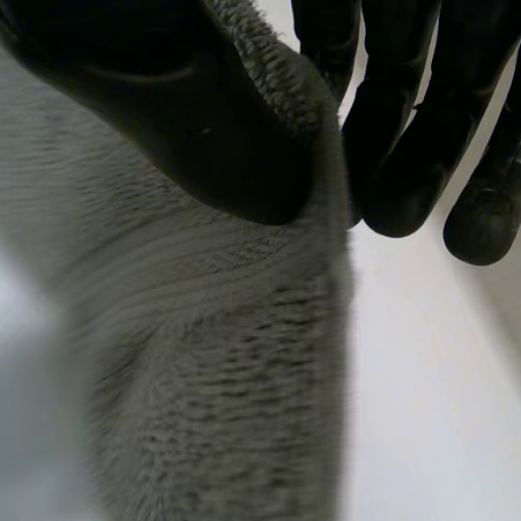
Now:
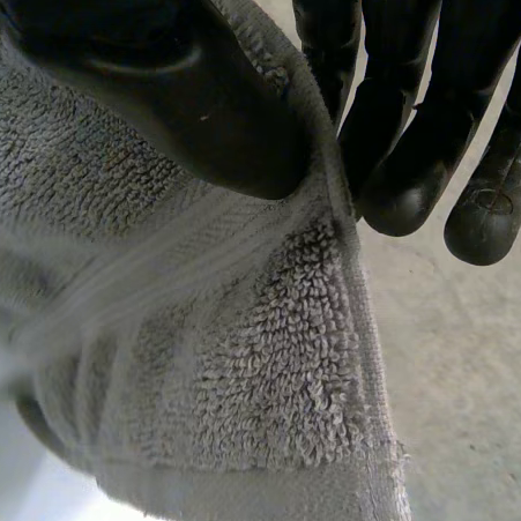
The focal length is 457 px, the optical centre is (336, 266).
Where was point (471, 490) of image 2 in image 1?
out of view
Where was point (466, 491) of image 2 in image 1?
out of view
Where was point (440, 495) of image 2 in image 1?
out of view
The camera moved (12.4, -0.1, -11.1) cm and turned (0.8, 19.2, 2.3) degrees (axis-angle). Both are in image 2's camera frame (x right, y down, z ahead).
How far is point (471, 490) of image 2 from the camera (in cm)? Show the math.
Same point in image 1: out of view, so can't triangulate
Depth by eye ≈ 70.9 cm
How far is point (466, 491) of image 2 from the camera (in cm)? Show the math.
Same point in image 1: out of view, so can't triangulate
Depth by eye ≈ 71.2 cm
